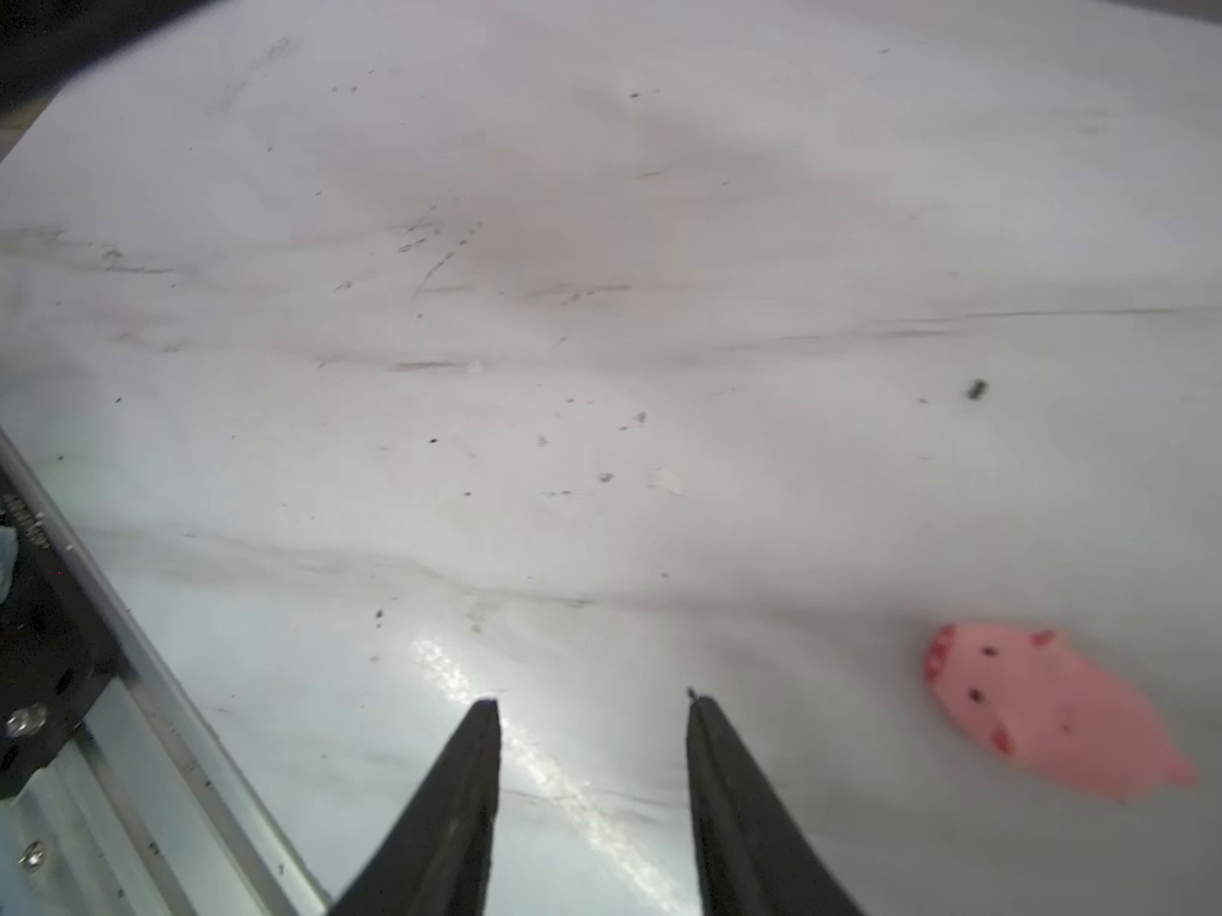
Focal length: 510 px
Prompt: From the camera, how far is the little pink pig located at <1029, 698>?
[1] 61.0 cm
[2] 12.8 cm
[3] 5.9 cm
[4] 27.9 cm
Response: [2] 12.8 cm

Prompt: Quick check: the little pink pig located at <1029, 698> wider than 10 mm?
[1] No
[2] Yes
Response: [2] Yes

